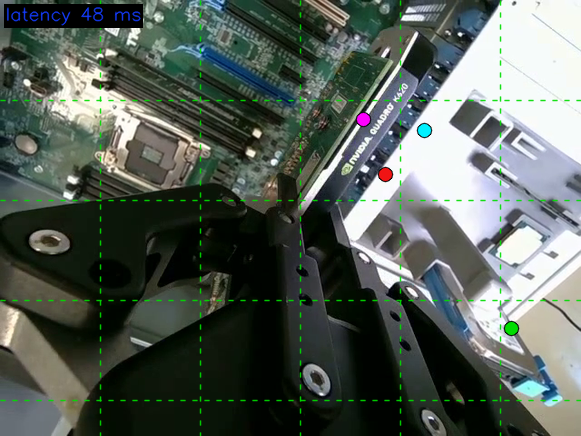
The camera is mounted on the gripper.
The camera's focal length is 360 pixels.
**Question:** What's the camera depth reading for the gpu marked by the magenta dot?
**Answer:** 0.122 m

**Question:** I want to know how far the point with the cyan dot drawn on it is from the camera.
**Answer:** 0.203 m

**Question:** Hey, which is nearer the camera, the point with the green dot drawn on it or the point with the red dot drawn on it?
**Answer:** the point with the red dot drawn on it

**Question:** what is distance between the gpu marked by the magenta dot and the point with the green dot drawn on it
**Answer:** 0.387 m

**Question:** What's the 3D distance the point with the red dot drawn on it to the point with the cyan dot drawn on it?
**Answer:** 0.033 m

